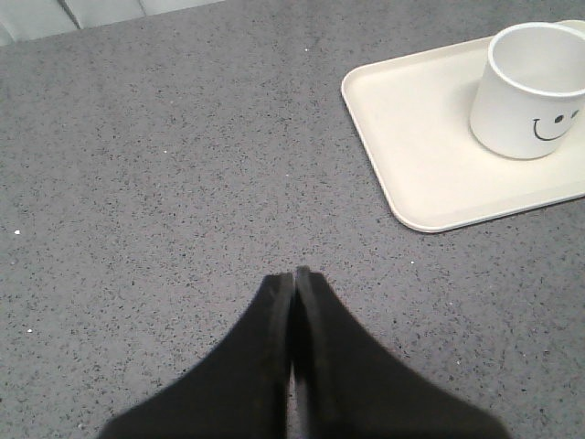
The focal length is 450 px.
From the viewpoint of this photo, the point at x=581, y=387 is 31.4 cm away.
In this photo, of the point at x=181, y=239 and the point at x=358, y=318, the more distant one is the point at x=181, y=239.
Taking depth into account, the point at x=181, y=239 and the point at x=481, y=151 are 29.7 cm apart.
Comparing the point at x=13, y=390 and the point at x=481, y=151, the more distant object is the point at x=481, y=151.
